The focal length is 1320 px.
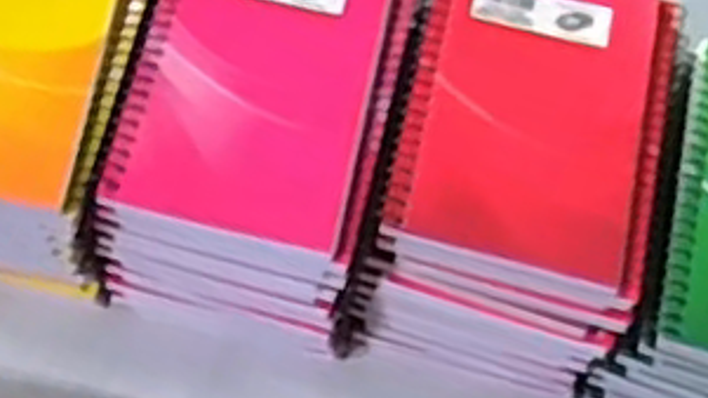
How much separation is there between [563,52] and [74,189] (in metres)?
0.184

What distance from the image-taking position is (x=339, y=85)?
18.48 inches

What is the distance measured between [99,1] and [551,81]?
0.541 feet

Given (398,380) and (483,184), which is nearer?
(483,184)

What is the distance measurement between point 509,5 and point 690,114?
0.077 meters

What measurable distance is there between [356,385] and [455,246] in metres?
0.086

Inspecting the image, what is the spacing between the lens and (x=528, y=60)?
1.591 feet

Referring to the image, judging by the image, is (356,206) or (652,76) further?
(652,76)

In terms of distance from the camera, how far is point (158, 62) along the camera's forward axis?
0.459 m

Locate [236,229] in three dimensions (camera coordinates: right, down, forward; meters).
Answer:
(-0.039, 0.010, 0.439)

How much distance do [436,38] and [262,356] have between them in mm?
137

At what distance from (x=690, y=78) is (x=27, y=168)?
24.5 centimetres

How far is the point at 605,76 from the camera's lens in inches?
19.14

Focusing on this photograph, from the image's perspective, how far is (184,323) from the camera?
51.0 cm

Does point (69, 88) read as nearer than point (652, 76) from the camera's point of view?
Yes

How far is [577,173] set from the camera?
464mm

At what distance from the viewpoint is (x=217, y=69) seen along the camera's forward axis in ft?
1.521

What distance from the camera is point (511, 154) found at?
1.525 feet

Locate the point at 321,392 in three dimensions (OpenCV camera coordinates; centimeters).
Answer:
(-1.3, 7.4, 50.3)

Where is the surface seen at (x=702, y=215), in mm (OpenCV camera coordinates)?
(121, 6, 476)

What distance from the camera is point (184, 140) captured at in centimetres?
44.6
